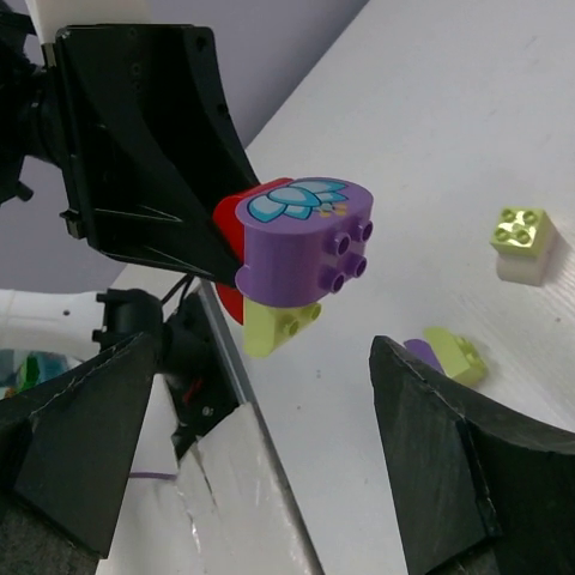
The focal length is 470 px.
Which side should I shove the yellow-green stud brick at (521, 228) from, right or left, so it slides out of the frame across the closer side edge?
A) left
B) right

A) left

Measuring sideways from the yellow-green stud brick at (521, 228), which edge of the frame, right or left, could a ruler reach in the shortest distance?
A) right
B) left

A) right

